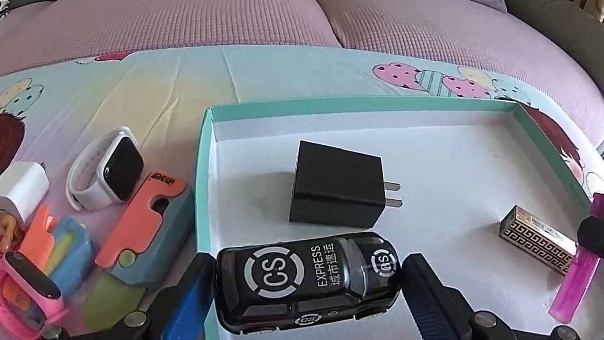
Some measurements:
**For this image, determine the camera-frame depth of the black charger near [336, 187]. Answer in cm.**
16.5 cm

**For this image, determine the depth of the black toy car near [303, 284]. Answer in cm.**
9.4 cm

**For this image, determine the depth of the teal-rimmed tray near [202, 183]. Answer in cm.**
16.4 cm

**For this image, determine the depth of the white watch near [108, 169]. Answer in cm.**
16.1 cm

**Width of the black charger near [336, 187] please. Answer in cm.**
5.1 cm

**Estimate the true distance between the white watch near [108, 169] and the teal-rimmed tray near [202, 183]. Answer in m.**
0.065 m

